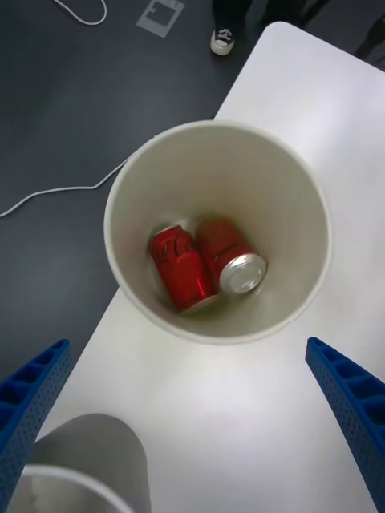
Give me the width of the white bin at pixel (224, 177), please. (in mm) Just the number. 198
So how far away from us is the white bin at pixel (224, 177) in this picture? (in mm) Just the number. 367
